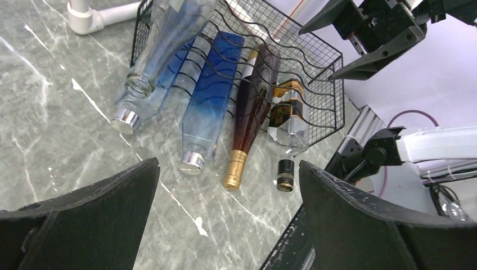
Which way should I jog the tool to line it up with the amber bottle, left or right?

right

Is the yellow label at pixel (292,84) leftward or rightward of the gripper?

right

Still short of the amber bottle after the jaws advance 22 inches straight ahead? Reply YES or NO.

NO

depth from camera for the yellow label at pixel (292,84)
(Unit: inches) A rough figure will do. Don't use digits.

twenty inches

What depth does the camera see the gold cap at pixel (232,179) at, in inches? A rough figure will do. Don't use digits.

fifteen inches

